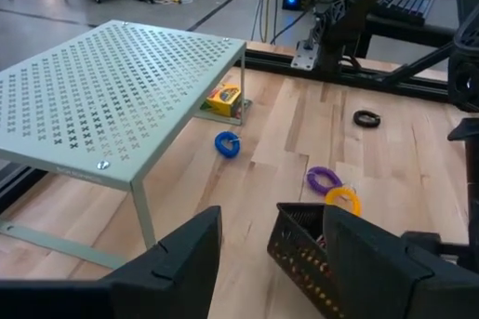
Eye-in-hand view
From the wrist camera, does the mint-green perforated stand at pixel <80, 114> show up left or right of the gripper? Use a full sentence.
To reach the mint-green perforated stand at pixel <80, 114>, the hand has to go left.
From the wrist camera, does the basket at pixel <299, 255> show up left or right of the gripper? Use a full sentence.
To reach the basket at pixel <299, 255>, the hand has to go right.
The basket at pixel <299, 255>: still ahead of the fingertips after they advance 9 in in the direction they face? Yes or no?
no
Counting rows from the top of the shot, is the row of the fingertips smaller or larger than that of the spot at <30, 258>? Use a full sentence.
The row number is smaller for the fingertips.
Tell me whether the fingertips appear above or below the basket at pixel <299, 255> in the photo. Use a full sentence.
The fingertips appear above the basket at pixel <299, 255> in the photo.
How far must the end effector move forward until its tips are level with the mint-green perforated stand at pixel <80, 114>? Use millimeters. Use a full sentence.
Depth-wise, along the approach, the mint-green perforated stand at pixel <80, 114> lies in front of the fingers by 188 mm.
